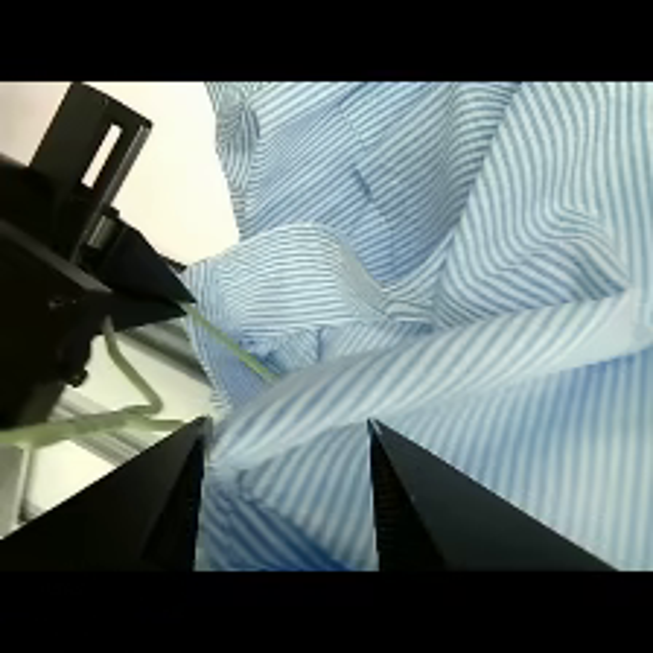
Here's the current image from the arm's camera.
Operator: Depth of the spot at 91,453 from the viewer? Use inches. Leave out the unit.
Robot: 23.0
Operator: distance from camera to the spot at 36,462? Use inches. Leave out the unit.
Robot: 24.4
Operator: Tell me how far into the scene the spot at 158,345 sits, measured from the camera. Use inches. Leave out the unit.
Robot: 20.4
